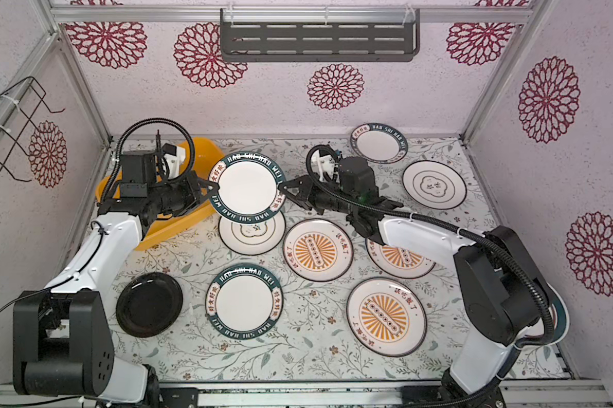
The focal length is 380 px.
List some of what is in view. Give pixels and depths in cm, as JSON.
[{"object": "black plate", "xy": [150, 302], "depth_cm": 88.3}, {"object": "large green-rim lettered plate", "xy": [243, 301], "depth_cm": 89.3}, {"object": "small green-rim lettered plate", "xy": [377, 142], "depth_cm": 123.1}]
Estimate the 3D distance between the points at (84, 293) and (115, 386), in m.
0.195
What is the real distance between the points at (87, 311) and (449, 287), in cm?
81.0
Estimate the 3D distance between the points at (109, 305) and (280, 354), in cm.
40.5
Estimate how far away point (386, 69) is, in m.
1.113
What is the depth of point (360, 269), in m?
0.951
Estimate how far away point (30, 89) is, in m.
0.847
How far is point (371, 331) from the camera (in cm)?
85.2
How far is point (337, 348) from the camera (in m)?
0.834
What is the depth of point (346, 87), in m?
1.162
